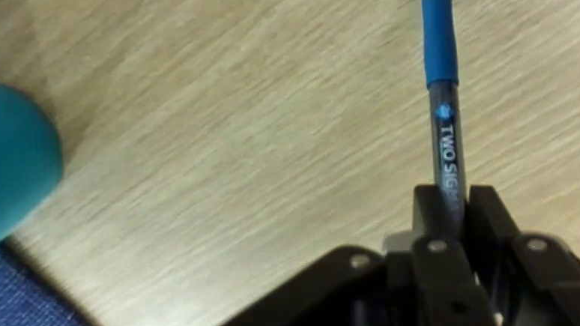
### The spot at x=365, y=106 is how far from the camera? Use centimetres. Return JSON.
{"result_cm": 23.5}

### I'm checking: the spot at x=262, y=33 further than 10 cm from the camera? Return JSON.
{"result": true}

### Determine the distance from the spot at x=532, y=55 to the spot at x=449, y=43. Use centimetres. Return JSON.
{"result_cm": 6.3}

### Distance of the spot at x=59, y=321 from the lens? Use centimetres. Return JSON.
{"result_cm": 29.0}

